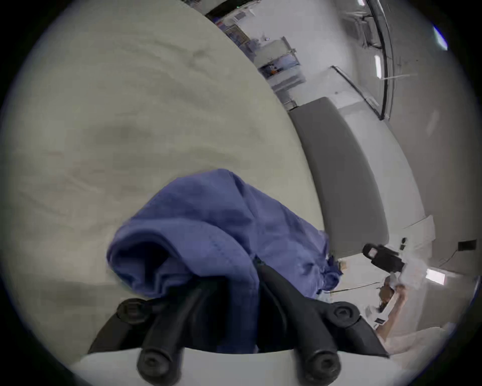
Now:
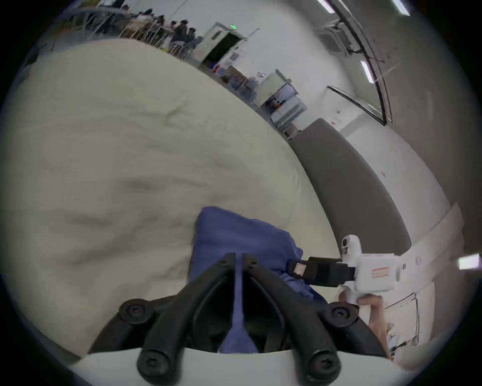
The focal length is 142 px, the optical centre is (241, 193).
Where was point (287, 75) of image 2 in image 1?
[292, 45]
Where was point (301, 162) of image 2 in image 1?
[298, 136]
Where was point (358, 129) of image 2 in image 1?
[352, 115]
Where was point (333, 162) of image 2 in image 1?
[332, 144]
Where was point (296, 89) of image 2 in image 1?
[298, 60]
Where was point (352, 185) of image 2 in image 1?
[347, 171]
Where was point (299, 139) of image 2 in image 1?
[298, 113]
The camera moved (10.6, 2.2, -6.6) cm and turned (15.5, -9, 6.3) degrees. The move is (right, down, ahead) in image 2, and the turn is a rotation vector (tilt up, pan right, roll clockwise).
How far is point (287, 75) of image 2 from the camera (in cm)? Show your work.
In image 1: (292, 45)
Lens distortion: too large to triangulate
Depth: about 515.0 cm
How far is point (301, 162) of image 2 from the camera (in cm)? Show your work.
In image 1: (298, 136)
Lens distortion: too large to triangulate
Depth: about 130.8 cm
